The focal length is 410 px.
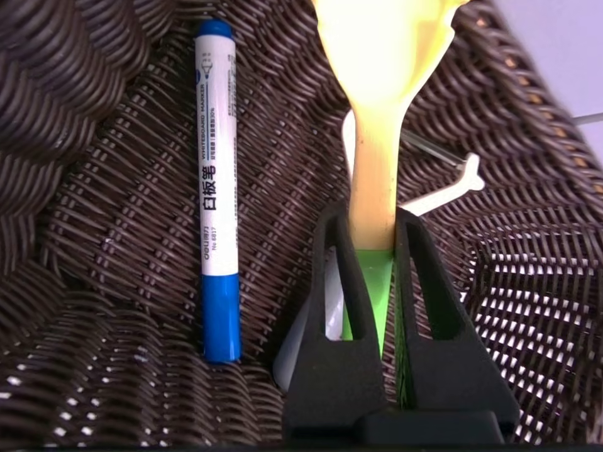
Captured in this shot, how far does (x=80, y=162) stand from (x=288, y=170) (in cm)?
9.4

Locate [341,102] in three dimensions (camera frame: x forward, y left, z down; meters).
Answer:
(0.201, -0.020, -0.061)

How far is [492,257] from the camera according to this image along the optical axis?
0.859 feet

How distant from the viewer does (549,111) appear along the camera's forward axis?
0.506 feet

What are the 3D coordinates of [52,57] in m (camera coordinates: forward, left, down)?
(0.124, 0.072, -0.049)

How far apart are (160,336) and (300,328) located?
6.8 cm

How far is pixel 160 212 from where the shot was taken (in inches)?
7.32

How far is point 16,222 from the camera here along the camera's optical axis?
6.00 inches

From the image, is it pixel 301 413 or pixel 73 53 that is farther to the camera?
pixel 73 53

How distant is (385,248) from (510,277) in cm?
17.1

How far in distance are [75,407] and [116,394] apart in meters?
0.016

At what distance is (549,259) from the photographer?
0.228 meters

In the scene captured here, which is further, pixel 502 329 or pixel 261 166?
pixel 502 329

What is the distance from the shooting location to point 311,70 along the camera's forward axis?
19.3cm

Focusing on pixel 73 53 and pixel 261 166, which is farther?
pixel 261 166

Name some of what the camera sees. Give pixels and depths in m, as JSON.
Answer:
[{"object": "green plastic handle", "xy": [375, 275], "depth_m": 0.124}]

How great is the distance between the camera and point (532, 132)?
16.0cm

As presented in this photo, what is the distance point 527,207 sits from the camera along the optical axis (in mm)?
209
